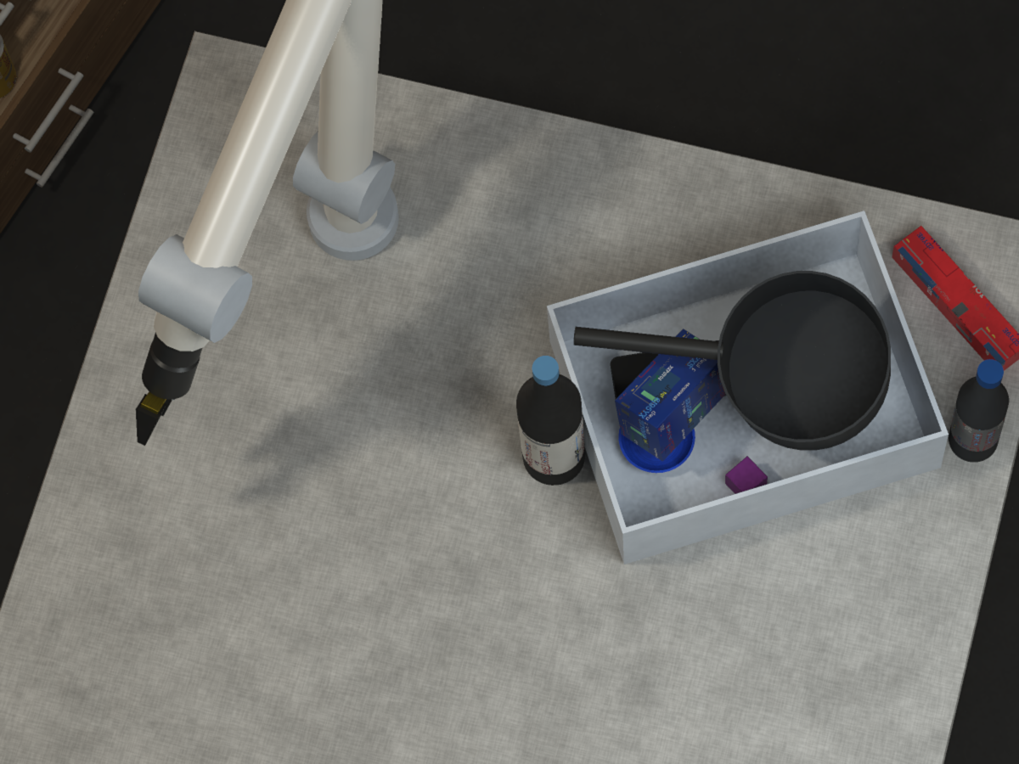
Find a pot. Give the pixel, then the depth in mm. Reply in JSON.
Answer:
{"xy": [789, 358], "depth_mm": 3985}

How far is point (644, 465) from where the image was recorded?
4.050 metres

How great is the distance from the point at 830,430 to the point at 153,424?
0.801 meters

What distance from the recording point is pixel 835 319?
3984 millimetres

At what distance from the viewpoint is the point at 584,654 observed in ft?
13.076

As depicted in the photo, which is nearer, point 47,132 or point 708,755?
point 708,755

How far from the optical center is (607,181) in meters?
4.198

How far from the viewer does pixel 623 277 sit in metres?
4.152

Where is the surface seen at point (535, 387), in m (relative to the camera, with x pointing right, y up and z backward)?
(0.030, -0.006, -3.829)

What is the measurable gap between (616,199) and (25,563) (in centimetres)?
85.6

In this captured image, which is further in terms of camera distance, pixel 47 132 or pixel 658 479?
pixel 47 132

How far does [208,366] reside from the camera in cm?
413.5

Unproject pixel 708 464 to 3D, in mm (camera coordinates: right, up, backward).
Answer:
(241, -100, -4058)

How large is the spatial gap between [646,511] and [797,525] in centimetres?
18.2

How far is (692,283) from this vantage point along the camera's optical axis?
407.1cm

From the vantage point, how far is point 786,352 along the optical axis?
398.7 centimetres

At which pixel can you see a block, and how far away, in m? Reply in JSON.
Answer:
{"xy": [745, 476], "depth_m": 4.013}

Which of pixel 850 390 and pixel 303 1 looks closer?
pixel 303 1

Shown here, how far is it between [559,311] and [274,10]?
1.321 meters
